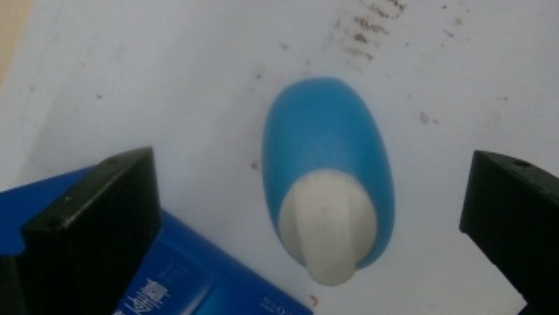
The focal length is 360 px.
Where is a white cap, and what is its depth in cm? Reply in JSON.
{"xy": [327, 213], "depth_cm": 11.4}
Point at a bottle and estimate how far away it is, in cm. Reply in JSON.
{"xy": [327, 178], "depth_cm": 12.5}
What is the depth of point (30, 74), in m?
0.338
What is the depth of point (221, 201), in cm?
33.1
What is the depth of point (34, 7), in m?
0.325
